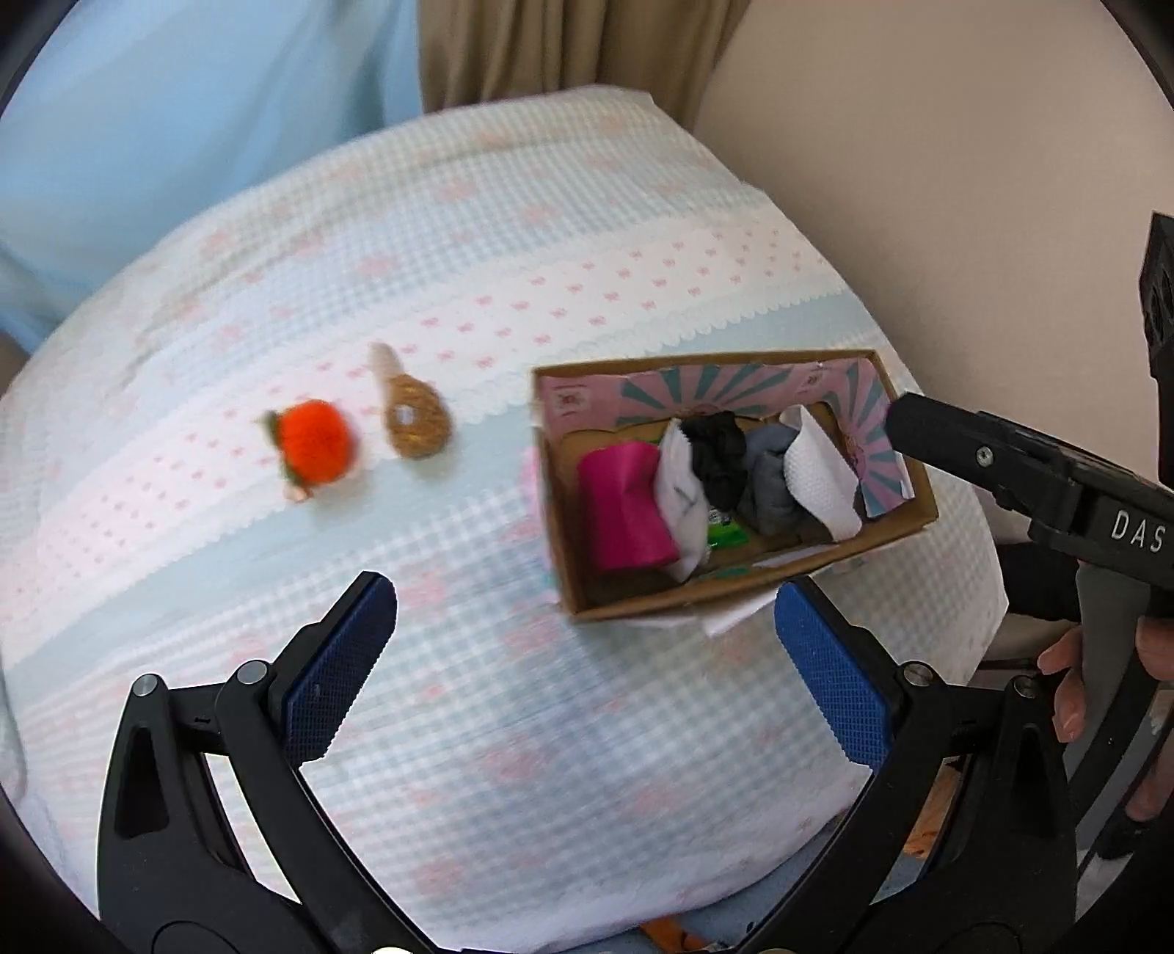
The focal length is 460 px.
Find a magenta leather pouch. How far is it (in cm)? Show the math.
Pixel: (625, 534)
Opposite edges: (613, 445), (636, 568)
Size in the image = √((636 - 613)² + (568 - 445)²) = 125 px
True size ≈ 8.8 cm
Distance from the camera = focal length × true size / size in the image = 460 × 8.8 / 125 = 32.4 cm
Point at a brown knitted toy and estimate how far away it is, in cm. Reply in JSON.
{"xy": [417, 422], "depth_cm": 35.5}
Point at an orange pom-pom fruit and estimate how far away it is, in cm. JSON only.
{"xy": [312, 435], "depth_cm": 33.0}
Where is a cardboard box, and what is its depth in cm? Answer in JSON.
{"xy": [588, 405], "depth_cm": 35.4}
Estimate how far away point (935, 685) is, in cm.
5.8
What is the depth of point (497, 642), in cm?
32.7
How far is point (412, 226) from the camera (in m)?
0.467
